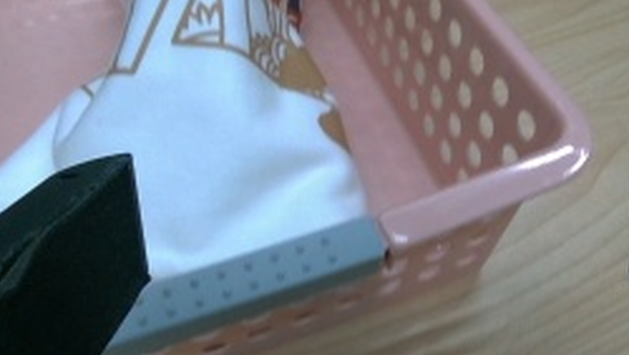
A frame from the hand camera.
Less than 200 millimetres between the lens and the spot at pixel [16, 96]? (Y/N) N.
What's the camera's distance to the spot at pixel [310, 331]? 191 millimetres.
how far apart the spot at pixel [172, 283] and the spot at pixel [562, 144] 102 millimetres.
